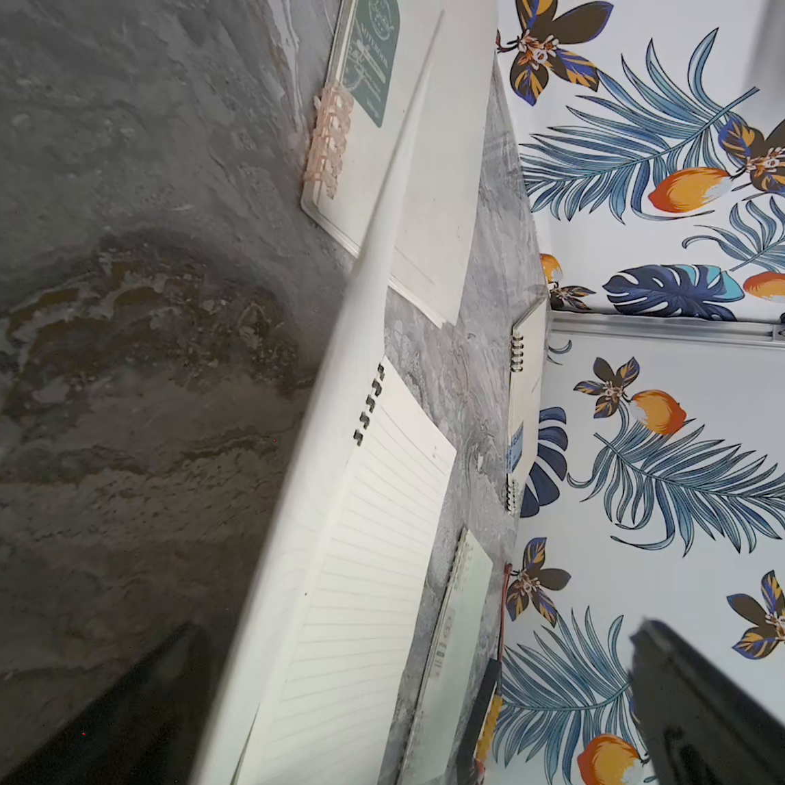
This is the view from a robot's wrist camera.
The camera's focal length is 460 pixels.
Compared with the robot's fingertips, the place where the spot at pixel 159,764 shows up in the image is lower.
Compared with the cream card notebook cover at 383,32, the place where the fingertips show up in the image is lower.
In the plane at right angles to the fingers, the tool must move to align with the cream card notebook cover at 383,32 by 2.3 centimetres left and 13.7 centimetres up.
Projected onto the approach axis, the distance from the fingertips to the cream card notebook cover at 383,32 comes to 23.9 centimetres.
